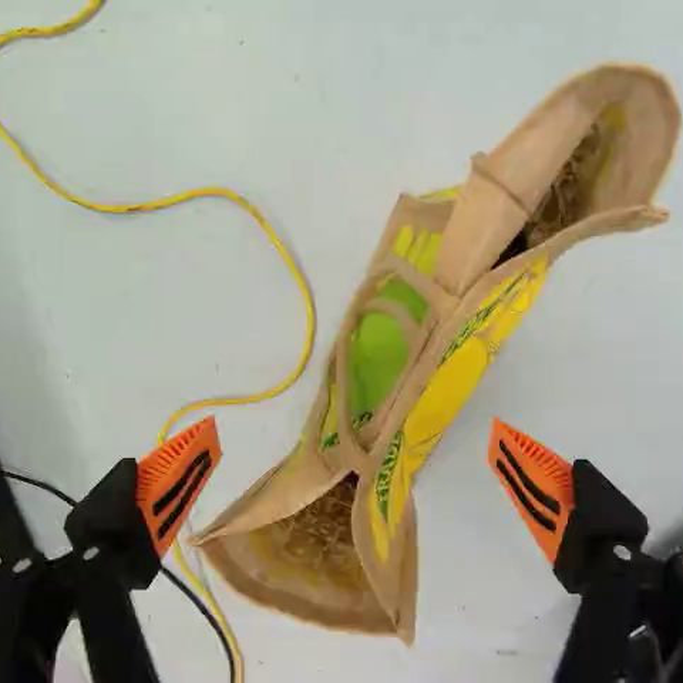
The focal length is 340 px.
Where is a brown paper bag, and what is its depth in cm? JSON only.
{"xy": [316, 541], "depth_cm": 37.6}
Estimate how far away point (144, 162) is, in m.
0.538
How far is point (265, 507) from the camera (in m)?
0.292
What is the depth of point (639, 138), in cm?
20.7
